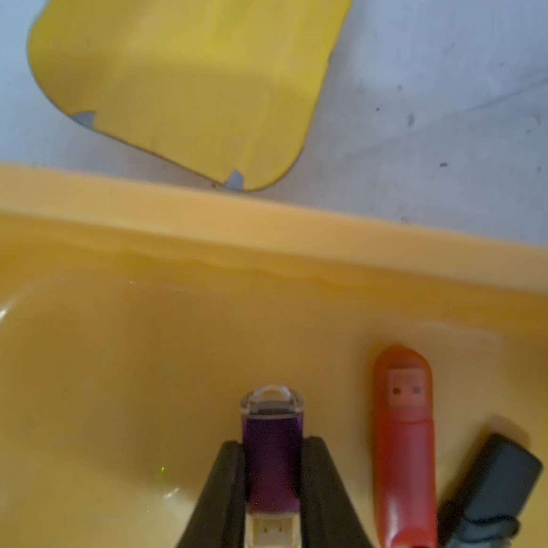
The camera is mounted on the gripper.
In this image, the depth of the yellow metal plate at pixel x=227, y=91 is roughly 0.093 m.
